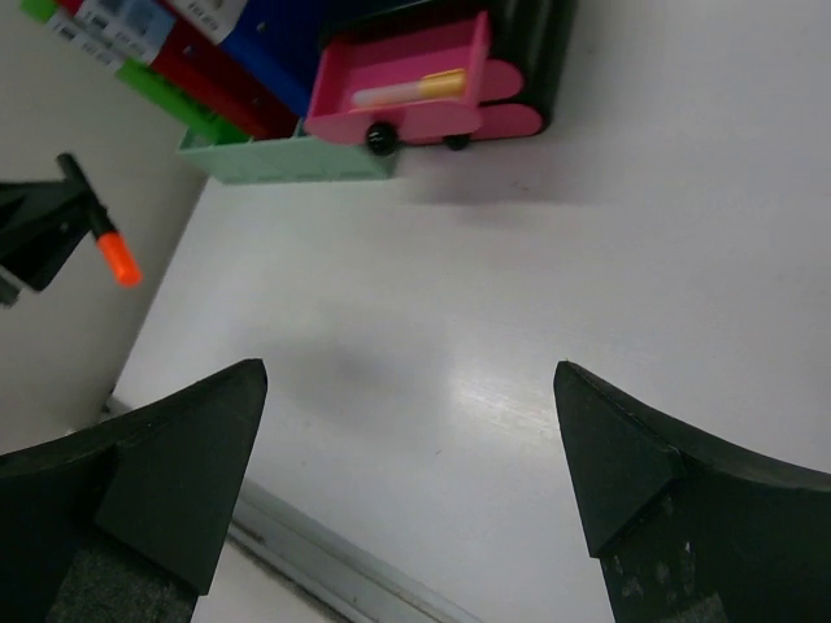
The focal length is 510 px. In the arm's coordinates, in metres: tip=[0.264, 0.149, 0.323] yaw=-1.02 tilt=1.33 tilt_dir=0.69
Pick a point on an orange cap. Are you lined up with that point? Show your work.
Orange cap: at (111, 243)
Going straight down, the gripper lands at: (617, 474)
Offset right in the picture ≈ -0.279 m
Offset up in the picture ≈ 0.146 m
Picture right, in the arm's axes = (cos(yaw), sin(yaw)) = (cos(-1.02), sin(-1.02)) = (0.523, -0.852)
Picture up, in the arm's axes = (-sin(yaw), cos(yaw)) = (0.852, 0.523)
Move = offset right * picture right + offset up * picture up = -0.279 * (0.523, -0.852) + 0.146 * (0.852, 0.523) = (-0.022, 0.314) m
New position = tip + move = (0.264, 0.149) + (-0.022, 0.314) = (0.242, 0.463) m
Distance to move = sqrt((-0.022)^2 + 0.314^2) = 0.315 m
Lined up (within 0.02 m)? 0.315 >= 0.02, so no
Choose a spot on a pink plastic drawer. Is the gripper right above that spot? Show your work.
Pink plastic drawer: at (353, 65)
Going straight down, the gripper lands at: (617, 474)
Offset right in the picture ≈ -0.164 m
Offset up in the picture ≈ 0.372 m
Picture right, in the arm's axes = (cos(yaw), sin(yaw)) = (cos(-1.02), sin(-1.02)) = (0.523, -0.852)
Picture up, in the arm's axes = (-sin(yaw), cos(yaw)) = (0.852, 0.523)
Move = offset right * picture right + offset up * picture up = -0.164 * (0.523, -0.852) + 0.372 * (0.852, 0.523) = (0.231, 0.334) m
New position = tip + move = (0.264, 0.149) + (0.231, 0.334) = (0.495, 0.483) m
Distance to move = sqrt(0.231^2 + 0.334^2) = 0.406 m
Lined up (within 0.02 m)? 0.406 >= 0.02, so no
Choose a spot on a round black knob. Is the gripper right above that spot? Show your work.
Round black knob: at (382, 135)
Going straight down, the gripper lands at: (617, 474)
Offset right in the picture ≈ -0.122 m
Offset up in the picture ≈ 0.263 m
Picture right, in the arm's axes = (cos(yaw), sin(yaw)) = (cos(-1.02), sin(-1.02)) = (0.523, -0.852)
Picture up, in the arm's axes = (-sin(yaw), cos(yaw)) = (0.852, 0.523)
Move = offset right * picture right + offset up * picture up = -0.122 * (0.523, -0.852) + 0.263 * (0.852, 0.523) = (0.160, 0.241) m
New position = tip + move = (0.264, 0.149) + (0.160, 0.241) = (0.424, 0.390) m
Distance to move = sqrt(0.160^2 + 0.241^2) = 0.289 m
Lined up (within 0.02 m)? 0.289 >= 0.02, so no
